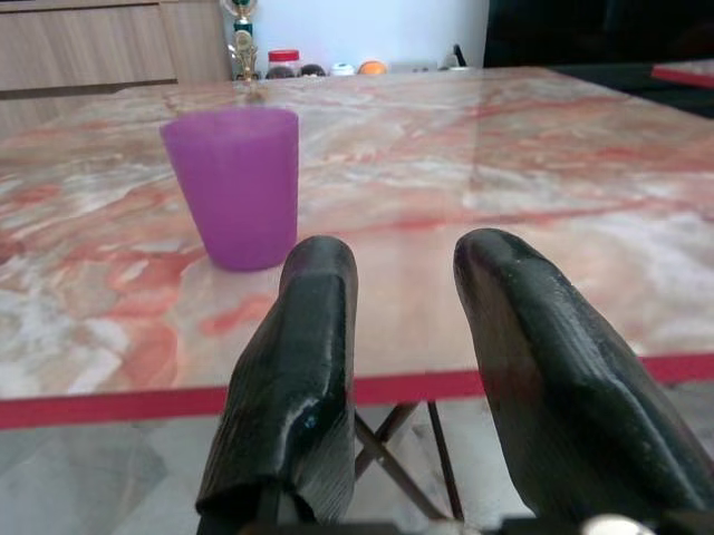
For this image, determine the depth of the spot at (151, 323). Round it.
24 cm
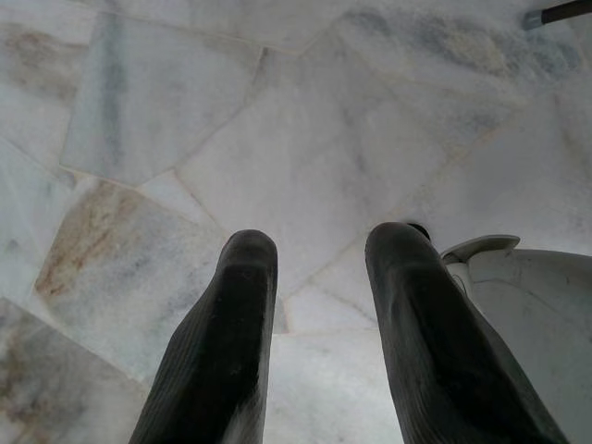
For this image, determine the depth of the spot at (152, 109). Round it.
73 cm
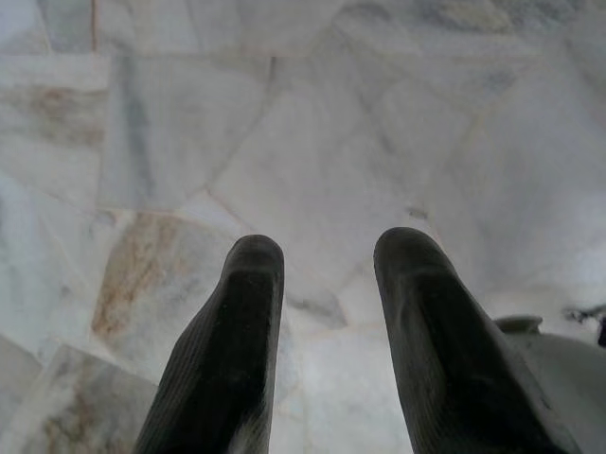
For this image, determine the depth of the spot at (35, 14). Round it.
87 cm
